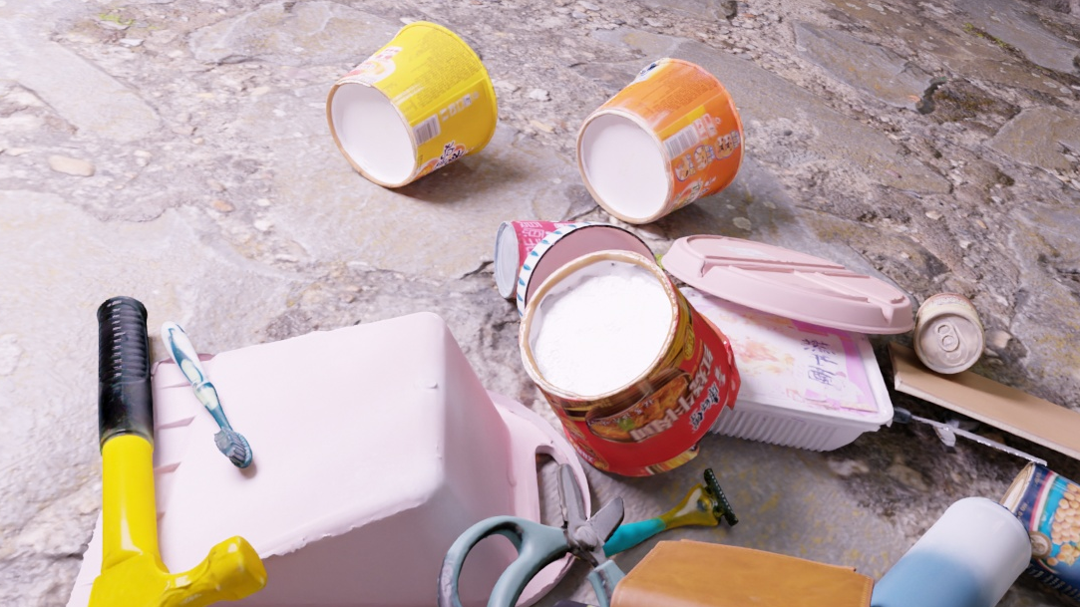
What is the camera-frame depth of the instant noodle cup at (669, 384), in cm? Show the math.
Edges: (544, 280), (698, 450)
Actual size across the line of sight ≈ 15.6 cm
Apparent size = √((698 - 544)² + (450 - 280)²) = 229 px
Focal length ≈ 920 px
Distance from the camera = focal length × actual size / apparent size = 920 × 15.6 / 229 = 62.7 cm
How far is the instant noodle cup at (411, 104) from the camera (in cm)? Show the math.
Edges: (350, 164), (480, 58)
Actual size across the line of sight ≈ 16.0 cm
Apparent size = √((480 - 350)² + (164 - 58)²) = 168 px
Distance from the camera = focal length × actual size / apparent size = 920 × 16.0 / 168 = 87.6 cm
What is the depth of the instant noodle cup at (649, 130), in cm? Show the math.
Edges: (582, 178), (734, 103)
Actual size across the line of sight ≈ 17.1 cm
Apparent size = √((734 - 582)² + (178 - 103)²) = 169 px
Distance from the camera = focal length × actual size / apparent size = 920 × 17.1 / 169 = 93.1 cm
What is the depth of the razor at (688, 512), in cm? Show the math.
Edges: (605, 556), (724, 495)
Actual size across the line of sight ≈ 8.8 cm
Apparent size = √((724 - 605)² + (556 - 495)²) = 134 px
Distance from the camera = focal length × actual size / apparent size = 920 × 8.8 / 134 = 60.4 cm
